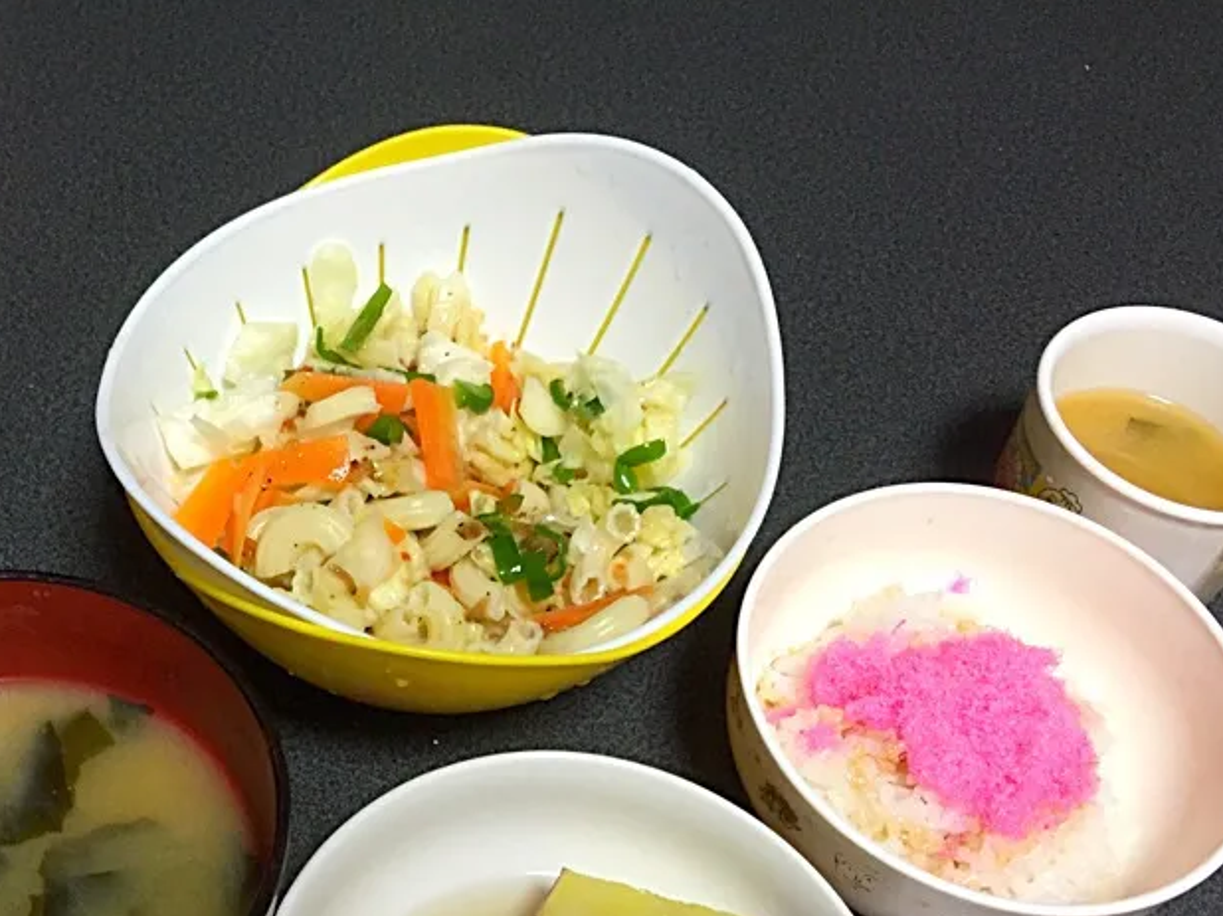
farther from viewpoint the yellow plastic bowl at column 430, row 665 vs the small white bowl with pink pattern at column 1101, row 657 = small white bowl with pink pattern
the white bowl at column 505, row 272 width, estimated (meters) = 0.148
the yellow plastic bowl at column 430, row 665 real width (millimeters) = 121
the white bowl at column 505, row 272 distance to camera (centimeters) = 47.4
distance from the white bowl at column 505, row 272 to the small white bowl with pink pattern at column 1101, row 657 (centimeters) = 16.0
